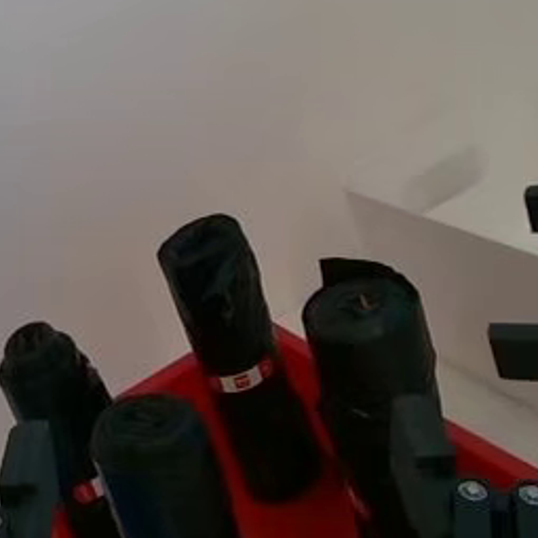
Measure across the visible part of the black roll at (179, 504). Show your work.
Actual size ≈ 3.7 cm
Opposite edges: (120, 526), (224, 489)
Apparent size = sqrt((224 - 120)^2 + (526 - 489)^2) = 110 px
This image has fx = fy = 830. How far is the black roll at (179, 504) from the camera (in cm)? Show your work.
Distance from the camera = focal length * actual size / apparent size = 830 * 3.7 / 110 = 27.9 cm
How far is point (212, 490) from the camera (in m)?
0.285
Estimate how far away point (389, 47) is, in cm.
63.8
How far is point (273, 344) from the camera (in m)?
0.427
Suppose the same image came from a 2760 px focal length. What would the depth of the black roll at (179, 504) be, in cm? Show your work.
Distance from the camera = focal length * actual size / apparent size = 2760 * 3.7 / 110 = 92.8 cm
